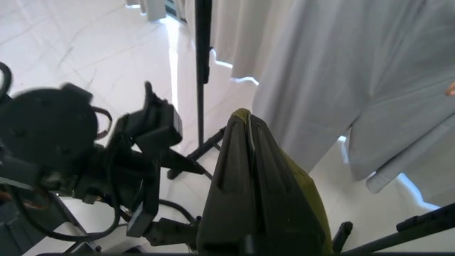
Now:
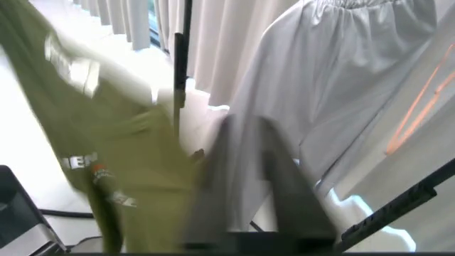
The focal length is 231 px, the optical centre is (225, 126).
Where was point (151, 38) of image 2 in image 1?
[167, 7]
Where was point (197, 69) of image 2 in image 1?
[218, 38]
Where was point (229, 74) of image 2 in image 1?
[254, 41]
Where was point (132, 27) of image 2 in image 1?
out of view
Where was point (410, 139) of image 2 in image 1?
out of view
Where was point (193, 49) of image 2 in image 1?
[213, 15]
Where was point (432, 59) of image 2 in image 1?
out of view
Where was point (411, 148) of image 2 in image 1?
out of view
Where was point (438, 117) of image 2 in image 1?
out of view
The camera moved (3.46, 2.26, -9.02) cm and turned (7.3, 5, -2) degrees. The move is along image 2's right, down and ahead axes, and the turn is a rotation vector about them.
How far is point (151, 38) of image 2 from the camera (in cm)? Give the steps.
Same point in image 1: (167, 7)
Lens distortion: small
Corrected for the turn = (167, 7) rotated by (-7.3, -5, 2) degrees = (153, 38)
Parallax in x = 153 - 151 = 2 px, too small to triangulate
Depth by eye ≈ 201.4 cm
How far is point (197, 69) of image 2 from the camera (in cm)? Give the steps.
Same point in image 1: (218, 38)
Lens distortion: small
Corrected for the turn = (218, 38) rotated by (-7.3, -5, 2) degrees = (201, 69)
Parallax in x = 201 - 197 = 4 px, too small to triangulate
Depth by eye ≈ 161.3 cm
